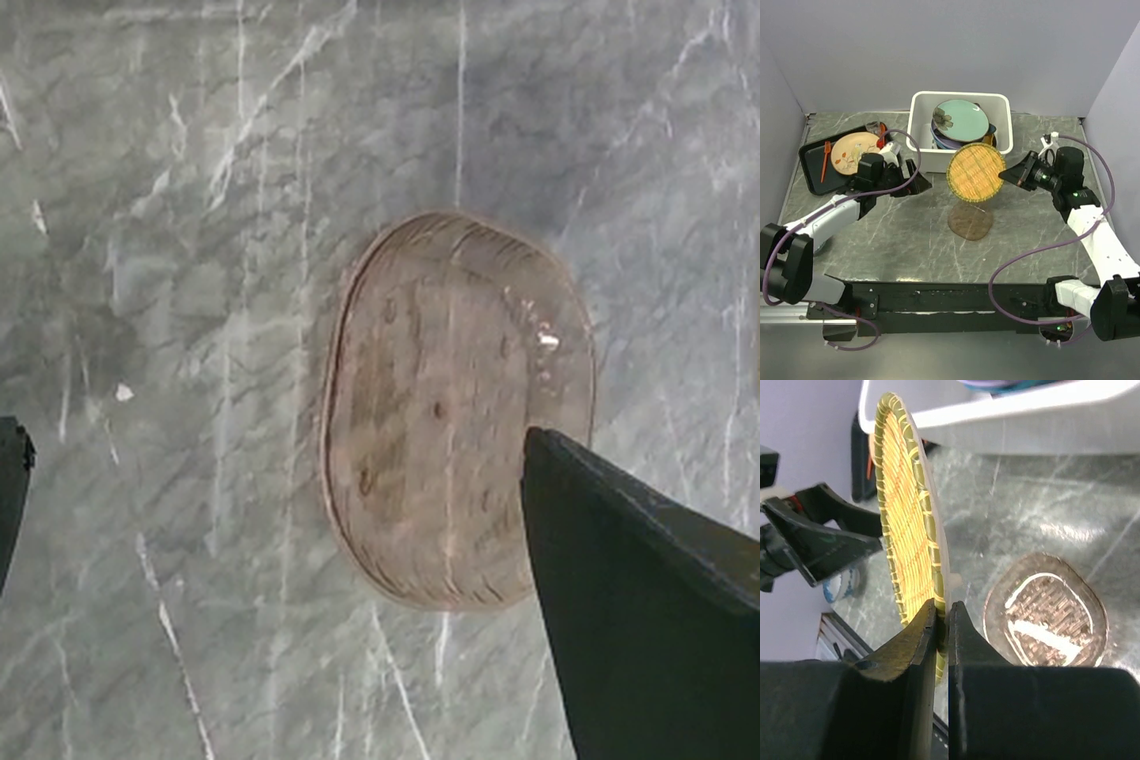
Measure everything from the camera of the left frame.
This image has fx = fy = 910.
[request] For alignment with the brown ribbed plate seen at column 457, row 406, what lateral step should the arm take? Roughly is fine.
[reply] Just about 6 centimeters right.
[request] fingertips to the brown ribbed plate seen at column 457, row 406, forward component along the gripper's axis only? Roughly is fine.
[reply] Approx. 13 centimeters.
